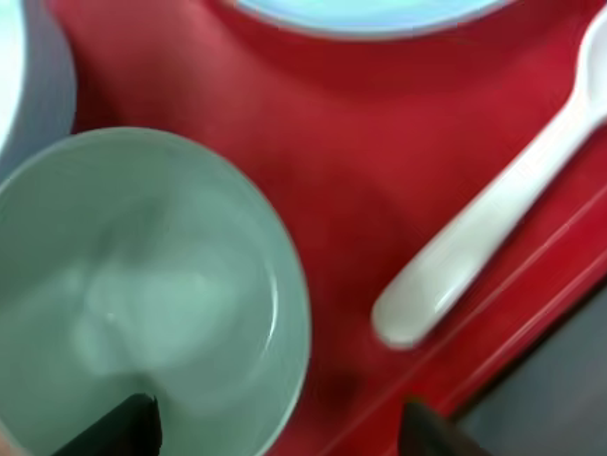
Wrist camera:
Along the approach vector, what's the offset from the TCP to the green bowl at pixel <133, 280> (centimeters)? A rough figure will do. Approx. 9 cm
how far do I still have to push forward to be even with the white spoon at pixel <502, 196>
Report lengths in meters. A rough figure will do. Approx. 0.08 m
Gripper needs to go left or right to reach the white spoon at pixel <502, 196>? Right
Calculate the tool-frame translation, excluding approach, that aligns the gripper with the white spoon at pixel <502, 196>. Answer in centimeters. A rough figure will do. 8 cm right, 2 cm up
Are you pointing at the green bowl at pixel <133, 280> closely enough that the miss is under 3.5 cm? No
